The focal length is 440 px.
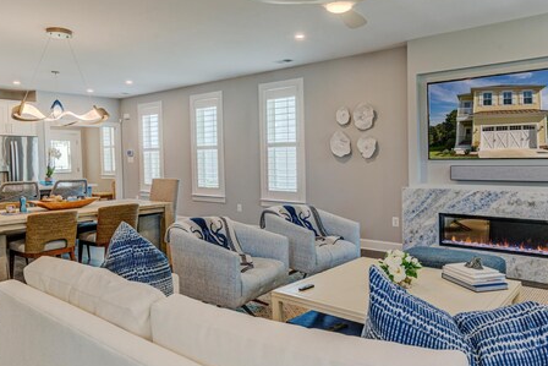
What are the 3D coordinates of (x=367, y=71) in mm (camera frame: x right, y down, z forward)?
(1225, -1466, 5815)

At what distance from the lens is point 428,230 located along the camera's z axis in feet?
16.9

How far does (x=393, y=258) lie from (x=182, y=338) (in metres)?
1.61

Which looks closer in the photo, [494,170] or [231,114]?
[494,170]

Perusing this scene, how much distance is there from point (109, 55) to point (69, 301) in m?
4.71

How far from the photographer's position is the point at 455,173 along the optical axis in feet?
16.4

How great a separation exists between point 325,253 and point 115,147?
6.99m

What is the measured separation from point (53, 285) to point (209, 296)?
1.53 meters

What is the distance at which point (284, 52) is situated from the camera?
5.58 metres

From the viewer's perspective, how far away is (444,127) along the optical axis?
508cm

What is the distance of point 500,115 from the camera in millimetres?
4716

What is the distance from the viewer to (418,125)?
5254 millimetres

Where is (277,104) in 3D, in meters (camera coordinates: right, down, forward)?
(0.04, -1.22, 6.79)

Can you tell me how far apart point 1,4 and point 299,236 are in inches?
127

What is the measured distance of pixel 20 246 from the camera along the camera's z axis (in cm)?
403

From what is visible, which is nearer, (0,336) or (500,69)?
(0,336)

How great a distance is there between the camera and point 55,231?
3.94 m

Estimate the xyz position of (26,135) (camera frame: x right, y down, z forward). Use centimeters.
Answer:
(-452, -87, 778)

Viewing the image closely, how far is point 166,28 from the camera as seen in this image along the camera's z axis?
4.53 metres

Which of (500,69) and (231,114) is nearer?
(500,69)

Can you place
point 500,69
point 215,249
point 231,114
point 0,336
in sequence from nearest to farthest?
point 0,336 < point 215,249 < point 500,69 < point 231,114

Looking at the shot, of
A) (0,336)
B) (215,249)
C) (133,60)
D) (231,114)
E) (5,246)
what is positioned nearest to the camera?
(0,336)

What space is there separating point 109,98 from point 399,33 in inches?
259
